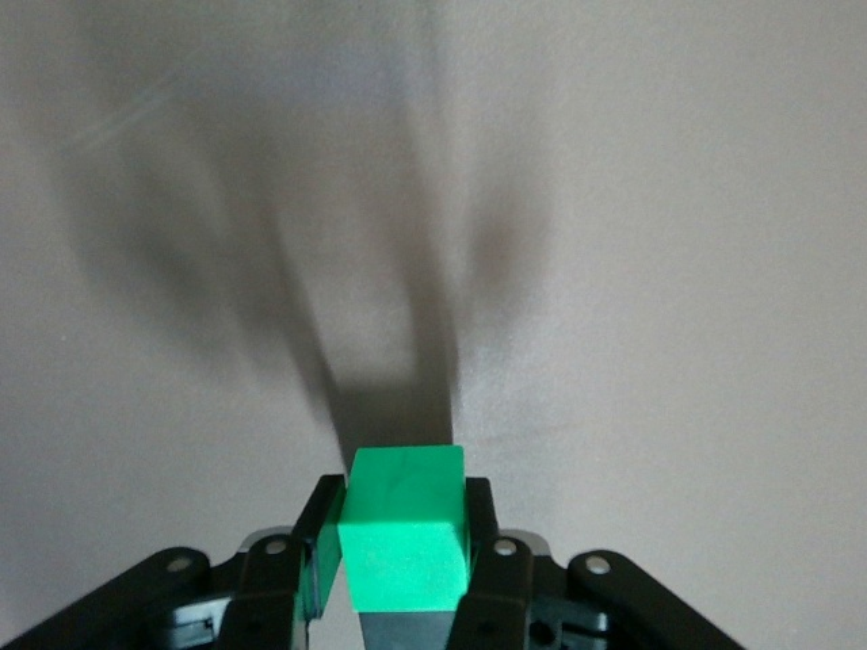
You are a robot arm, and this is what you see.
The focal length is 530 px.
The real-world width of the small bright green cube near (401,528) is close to 1.3 in.
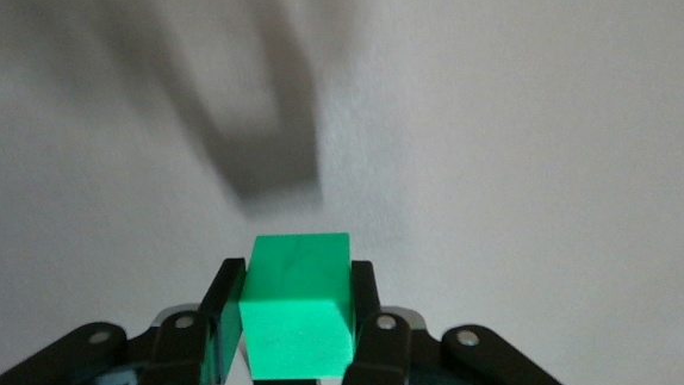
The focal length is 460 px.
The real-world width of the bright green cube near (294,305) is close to 1.3 in.
